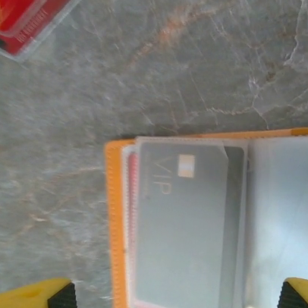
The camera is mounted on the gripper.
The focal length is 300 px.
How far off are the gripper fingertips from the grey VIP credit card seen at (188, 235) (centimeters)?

Roughly 5.6 centimeters.

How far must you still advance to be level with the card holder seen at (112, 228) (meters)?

That'd be 0.076 meters.

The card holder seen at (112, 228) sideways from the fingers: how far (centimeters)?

Should be 3.8 centimeters to the left.

